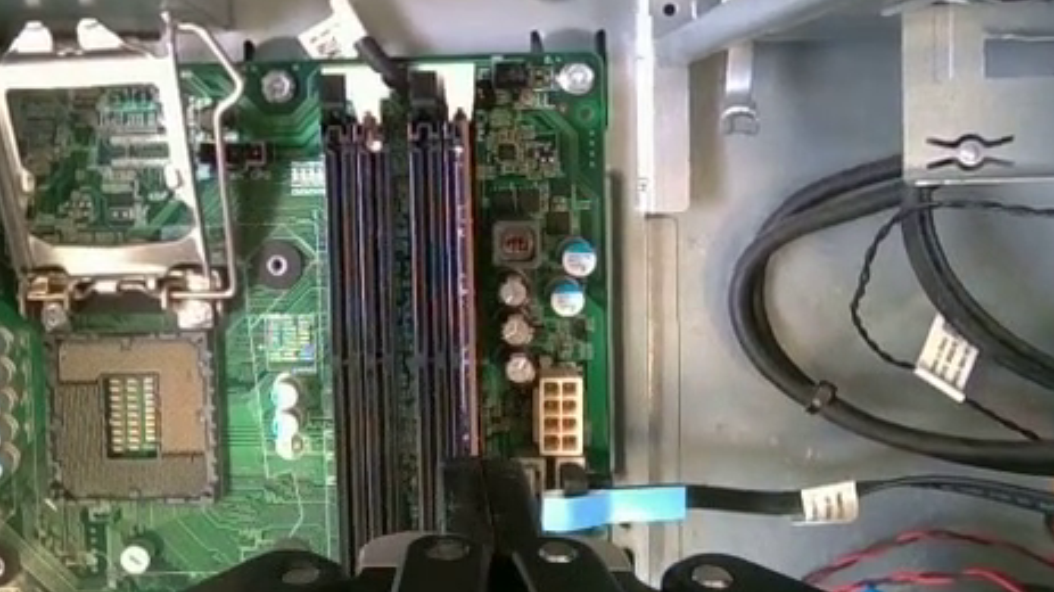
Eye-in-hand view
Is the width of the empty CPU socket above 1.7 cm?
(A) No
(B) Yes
(B)

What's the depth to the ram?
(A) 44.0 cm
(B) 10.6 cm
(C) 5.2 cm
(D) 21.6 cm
(D)

